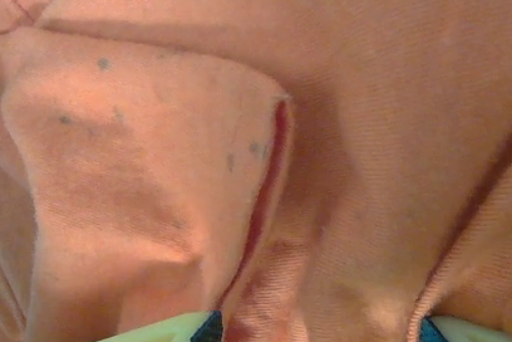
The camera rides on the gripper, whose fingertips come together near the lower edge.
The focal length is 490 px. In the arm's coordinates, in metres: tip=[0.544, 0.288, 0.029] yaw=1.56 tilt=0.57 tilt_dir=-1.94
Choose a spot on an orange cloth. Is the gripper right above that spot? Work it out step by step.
Orange cloth: pixel (334, 102)
Spot straight below the gripper: (330, 329)
Error right in the picture ≈ -0.003 m
Error up in the picture ≈ 0.043 m
Picture right, in the arm's axes = (cos(yaw), sin(yaw)) = (cos(1.56), sin(1.56)) = (0.011, 1.000)
Picture up, in the arm's axes = (-sin(yaw), cos(yaw)) = (-1.000, 0.011)
Move = error right · picture right + error up · picture up = -0.003 · (0.011, 1.000) + 0.043 · (-1.000, 0.011) = (-0.043, -0.003) m
Target = tip + move = (0.544, 0.288) + (-0.043, -0.003) = (0.501, 0.285) m
Length of the move = √((-0.043)² + (-0.003)²) = 0.043 m
Lined up (within 0.02 m)? 0.043 ≥ 0.02, so no
